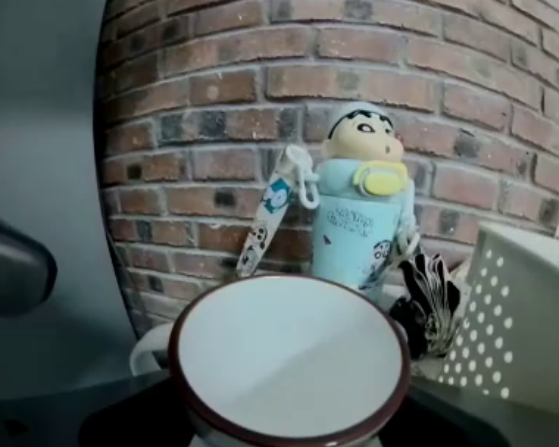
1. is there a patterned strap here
Yes.
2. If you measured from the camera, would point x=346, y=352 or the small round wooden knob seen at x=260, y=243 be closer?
No small round wooden knob in view, so I can't say.
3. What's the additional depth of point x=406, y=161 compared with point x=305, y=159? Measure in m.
0.096 m.
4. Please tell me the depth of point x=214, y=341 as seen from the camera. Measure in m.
0.089 m.
